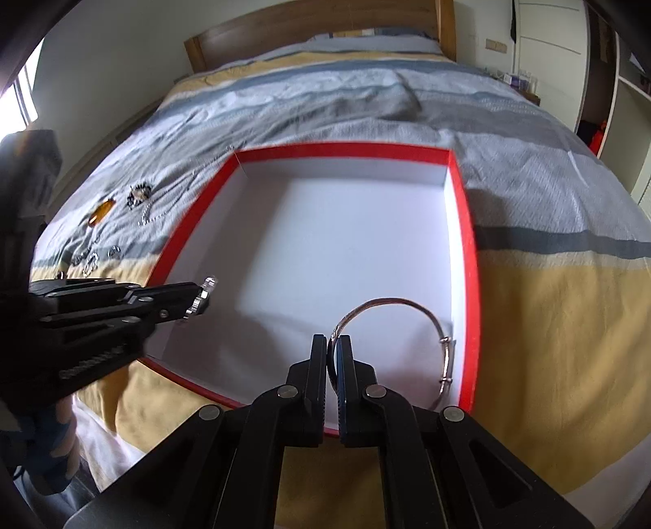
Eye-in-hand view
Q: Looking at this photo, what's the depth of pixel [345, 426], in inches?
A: 2.6
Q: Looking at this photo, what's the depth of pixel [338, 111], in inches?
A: 12.9
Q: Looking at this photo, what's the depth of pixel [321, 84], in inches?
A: 19.4
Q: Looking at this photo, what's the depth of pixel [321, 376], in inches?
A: 3.4
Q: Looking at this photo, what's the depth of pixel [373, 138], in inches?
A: 9.9
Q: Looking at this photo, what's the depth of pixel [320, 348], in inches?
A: 4.1
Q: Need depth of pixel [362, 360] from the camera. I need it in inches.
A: 5.4
